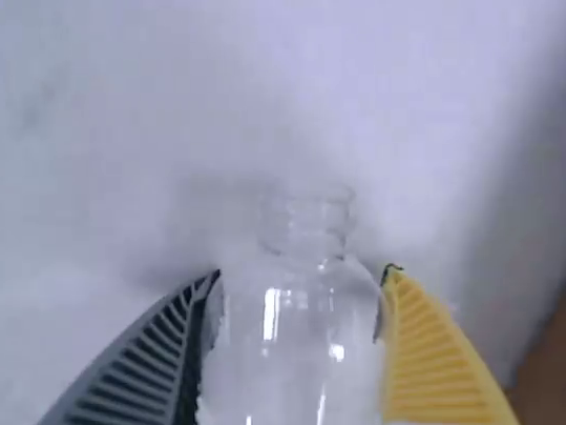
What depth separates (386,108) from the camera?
0.122 metres

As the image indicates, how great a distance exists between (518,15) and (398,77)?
0.034 metres

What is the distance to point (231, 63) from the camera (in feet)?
0.377

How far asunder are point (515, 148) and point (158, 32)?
9.7 cm

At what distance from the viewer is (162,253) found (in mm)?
122

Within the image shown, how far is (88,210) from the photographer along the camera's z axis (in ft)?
0.388

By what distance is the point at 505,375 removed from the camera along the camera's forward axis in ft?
0.486

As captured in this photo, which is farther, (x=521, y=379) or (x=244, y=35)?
(x=521, y=379)

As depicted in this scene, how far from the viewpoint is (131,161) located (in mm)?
116

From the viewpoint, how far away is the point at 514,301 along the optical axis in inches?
5.57

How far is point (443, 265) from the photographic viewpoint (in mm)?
136

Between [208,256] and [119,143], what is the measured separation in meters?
0.036

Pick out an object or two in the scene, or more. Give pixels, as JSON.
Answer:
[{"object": "capless bottle", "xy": [300, 350]}]

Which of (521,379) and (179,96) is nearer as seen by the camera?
(179,96)

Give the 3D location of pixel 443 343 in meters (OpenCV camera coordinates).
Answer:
(0.033, 0.027, 0.098)

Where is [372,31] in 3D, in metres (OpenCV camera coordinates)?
(0.022, -0.045, 0.117)

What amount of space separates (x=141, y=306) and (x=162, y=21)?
0.072m
